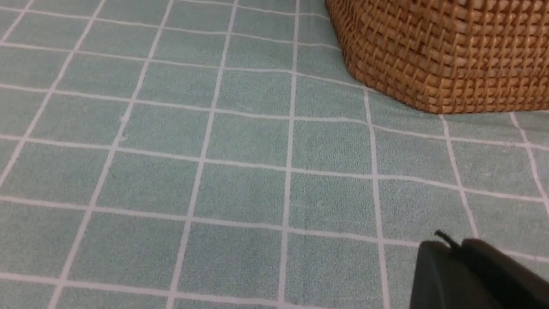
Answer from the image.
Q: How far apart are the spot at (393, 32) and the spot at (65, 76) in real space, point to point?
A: 203 mm
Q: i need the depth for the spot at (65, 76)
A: 305 mm
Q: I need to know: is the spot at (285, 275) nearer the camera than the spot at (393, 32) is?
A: yes
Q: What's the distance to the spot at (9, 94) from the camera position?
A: 289 mm
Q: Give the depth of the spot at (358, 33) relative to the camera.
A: 324 mm
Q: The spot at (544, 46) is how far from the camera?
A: 295 mm
